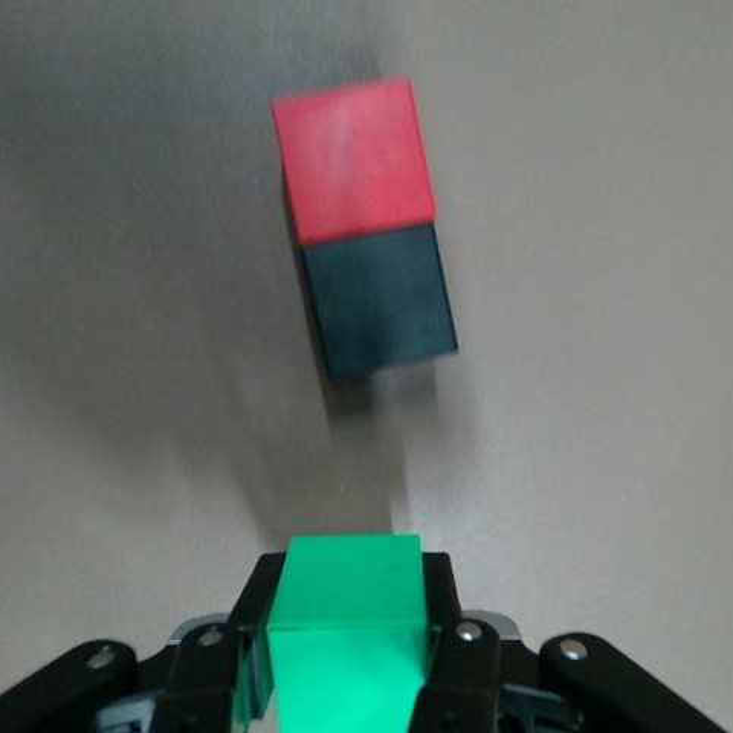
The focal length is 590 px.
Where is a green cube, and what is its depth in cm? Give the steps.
Pixel: (347, 626)
Endpoints: (268, 633), (428, 633)
Size in pixels = 428 - 268 = 160 px
True size ≈ 3.3 cm
Depth = focal length · true size / size in pixels = 590 · 3.3 / 160 = 12.2 cm
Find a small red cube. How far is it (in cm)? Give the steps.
Pixel: (356, 176)
Endpoints: (340, 88), (367, 234)
Size in pixels = √((367 - 340)² + (234 - 88)²) = 148 px
True size ≈ 3.4 cm
Depth = focal length · true size / size in pixels = 590 · 3.4 / 148 = 13.6 cm
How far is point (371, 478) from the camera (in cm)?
18.6
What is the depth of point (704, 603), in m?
0.206
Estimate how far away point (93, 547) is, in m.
0.178
